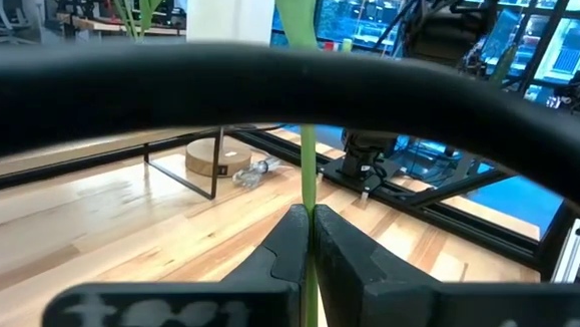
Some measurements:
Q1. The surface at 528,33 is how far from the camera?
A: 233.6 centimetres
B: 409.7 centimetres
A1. A

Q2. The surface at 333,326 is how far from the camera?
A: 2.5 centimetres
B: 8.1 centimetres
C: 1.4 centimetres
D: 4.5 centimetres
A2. B

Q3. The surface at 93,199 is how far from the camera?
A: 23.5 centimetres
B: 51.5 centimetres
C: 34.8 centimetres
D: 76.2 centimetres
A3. B

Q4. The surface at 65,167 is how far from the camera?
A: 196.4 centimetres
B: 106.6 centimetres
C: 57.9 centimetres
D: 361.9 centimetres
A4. C

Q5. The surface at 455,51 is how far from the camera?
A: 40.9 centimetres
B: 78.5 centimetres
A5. A

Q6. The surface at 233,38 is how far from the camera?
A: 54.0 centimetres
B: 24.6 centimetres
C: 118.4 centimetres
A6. A

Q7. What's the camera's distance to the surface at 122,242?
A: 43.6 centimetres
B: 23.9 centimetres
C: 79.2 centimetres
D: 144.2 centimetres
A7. A

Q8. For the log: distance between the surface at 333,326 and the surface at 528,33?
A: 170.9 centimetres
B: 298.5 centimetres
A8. B

